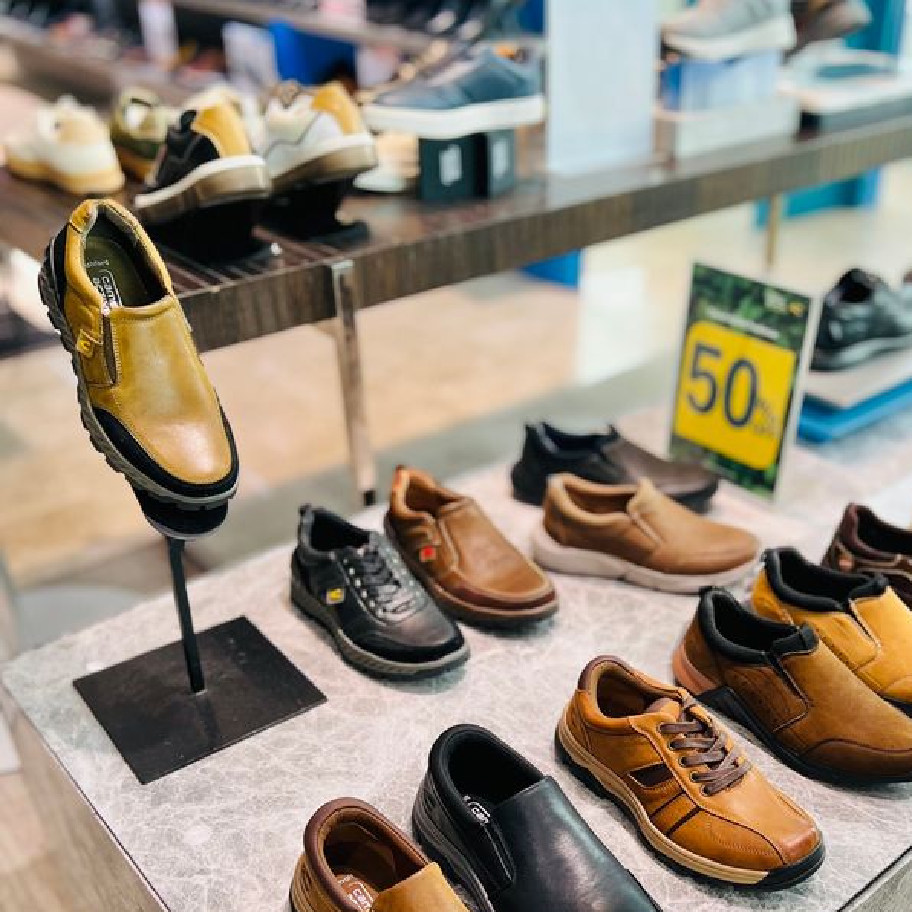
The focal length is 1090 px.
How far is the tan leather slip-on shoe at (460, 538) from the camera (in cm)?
138.7
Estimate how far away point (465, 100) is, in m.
1.748
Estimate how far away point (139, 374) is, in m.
1.046
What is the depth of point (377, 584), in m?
1.310
